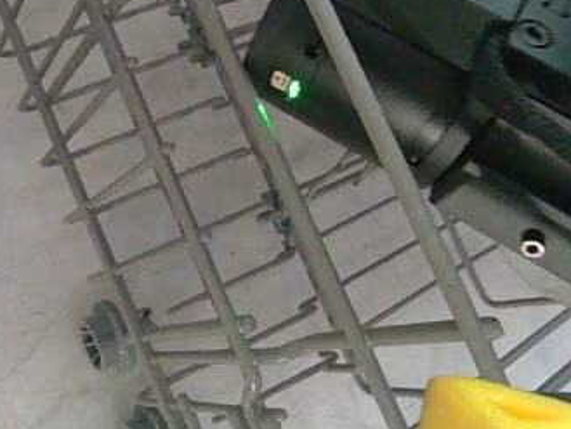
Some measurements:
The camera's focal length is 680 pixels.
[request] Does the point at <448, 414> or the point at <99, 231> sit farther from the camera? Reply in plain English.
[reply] It's the point at <99, 231>.
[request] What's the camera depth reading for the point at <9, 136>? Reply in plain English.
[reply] Roughly 13.2 inches from the viewpoint.
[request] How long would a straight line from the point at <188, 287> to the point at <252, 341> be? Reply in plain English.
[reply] Just about 1.8 inches.
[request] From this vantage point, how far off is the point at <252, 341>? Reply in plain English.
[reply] That's 15.1 inches.
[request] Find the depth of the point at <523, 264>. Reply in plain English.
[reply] It's 7.6 inches away.
